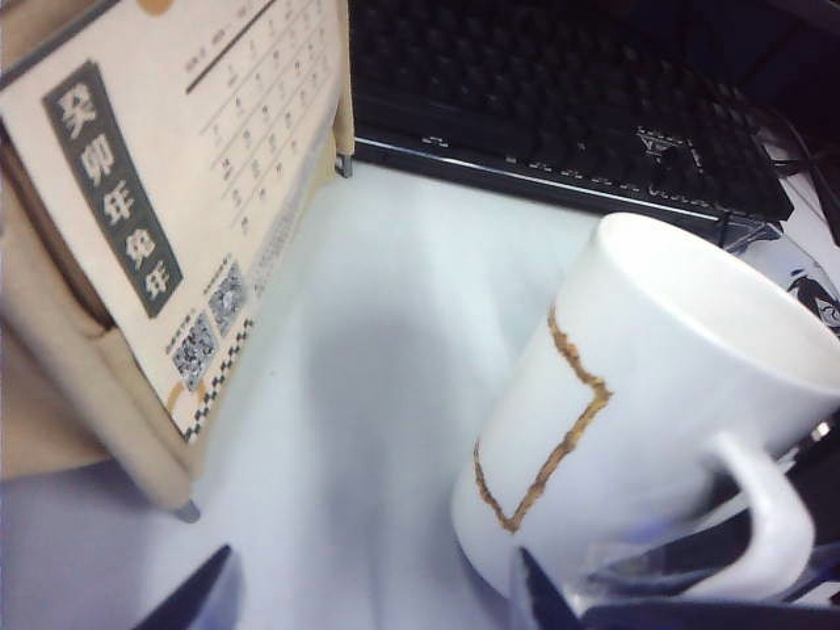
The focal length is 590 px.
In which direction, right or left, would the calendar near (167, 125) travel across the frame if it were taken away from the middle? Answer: left
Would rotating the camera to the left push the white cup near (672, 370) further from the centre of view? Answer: yes
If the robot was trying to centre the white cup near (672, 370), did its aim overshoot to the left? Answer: yes
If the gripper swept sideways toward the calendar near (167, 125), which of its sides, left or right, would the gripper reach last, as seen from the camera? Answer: left
